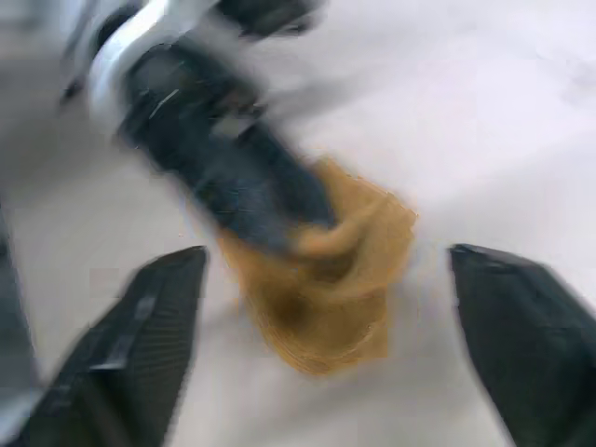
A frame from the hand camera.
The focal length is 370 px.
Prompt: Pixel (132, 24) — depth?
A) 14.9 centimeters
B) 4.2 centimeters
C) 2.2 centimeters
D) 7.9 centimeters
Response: A)

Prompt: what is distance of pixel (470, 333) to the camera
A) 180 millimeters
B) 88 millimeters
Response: B)

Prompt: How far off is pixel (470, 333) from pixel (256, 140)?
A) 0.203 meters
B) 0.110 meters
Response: B)

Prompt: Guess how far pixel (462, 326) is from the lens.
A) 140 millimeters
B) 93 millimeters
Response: B)

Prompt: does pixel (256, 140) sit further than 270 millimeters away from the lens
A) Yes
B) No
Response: B)

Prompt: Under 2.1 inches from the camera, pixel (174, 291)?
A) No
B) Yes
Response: A)

